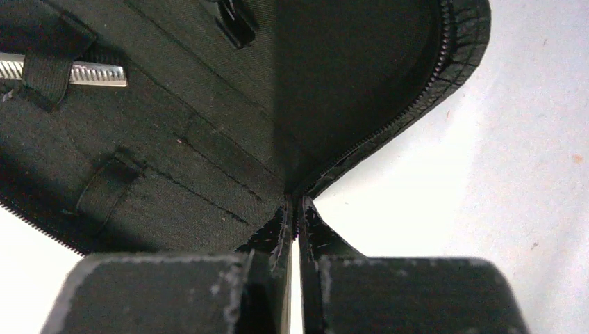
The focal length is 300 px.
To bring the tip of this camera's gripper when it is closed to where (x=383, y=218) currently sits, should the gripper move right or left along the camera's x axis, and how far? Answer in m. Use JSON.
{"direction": "right", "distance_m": 0.046}

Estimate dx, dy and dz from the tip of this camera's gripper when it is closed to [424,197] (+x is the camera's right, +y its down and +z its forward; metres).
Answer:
(0.066, -0.002, 0.004)

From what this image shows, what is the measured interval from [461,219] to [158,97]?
163 mm

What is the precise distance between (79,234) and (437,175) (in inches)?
7.41

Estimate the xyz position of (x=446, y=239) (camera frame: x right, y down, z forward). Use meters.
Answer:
(0.080, 0.038, 0.159)

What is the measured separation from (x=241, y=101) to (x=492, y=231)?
147 mm

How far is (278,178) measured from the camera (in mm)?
149

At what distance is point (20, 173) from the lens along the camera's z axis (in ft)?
0.48

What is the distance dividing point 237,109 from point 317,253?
0.277 feet

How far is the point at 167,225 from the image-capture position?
15.8cm

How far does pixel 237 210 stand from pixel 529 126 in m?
0.15

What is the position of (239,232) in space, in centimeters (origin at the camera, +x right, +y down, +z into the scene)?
(-3.0, 3.4, 15.9)

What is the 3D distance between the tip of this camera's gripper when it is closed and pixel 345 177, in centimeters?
2.8

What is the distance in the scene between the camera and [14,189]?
0.15 metres

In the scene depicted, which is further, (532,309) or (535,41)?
(532,309)

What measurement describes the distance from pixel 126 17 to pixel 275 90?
7.1 cm

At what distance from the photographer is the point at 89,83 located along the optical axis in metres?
0.13

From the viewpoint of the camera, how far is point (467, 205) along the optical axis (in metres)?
0.15

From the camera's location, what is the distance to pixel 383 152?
148 mm

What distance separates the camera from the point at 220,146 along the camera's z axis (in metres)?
0.14

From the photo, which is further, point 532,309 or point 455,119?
point 532,309

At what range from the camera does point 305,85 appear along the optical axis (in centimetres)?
13.5

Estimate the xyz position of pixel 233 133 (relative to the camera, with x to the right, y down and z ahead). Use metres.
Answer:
(-0.030, -0.016, 0.142)

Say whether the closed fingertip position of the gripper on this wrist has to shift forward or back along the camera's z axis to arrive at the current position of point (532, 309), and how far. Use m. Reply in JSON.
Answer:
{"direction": "forward", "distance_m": 0.021}
